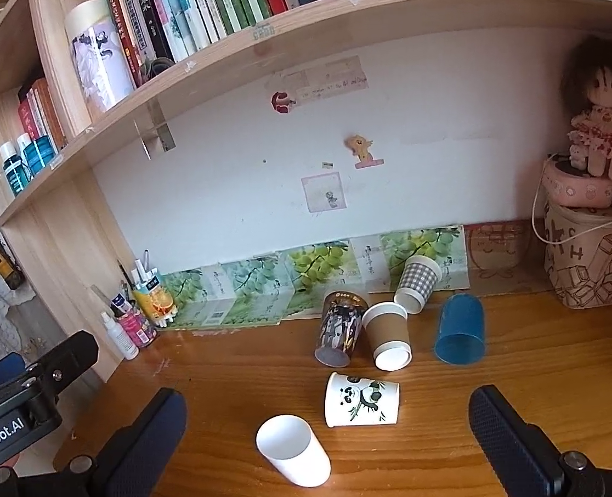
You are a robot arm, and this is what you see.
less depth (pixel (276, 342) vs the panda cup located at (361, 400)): The panda cup located at (361, 400)
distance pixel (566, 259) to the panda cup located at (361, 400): 0.374 m
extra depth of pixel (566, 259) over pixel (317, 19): 0.190 m
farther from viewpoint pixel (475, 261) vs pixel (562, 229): Pixel (475, 261)
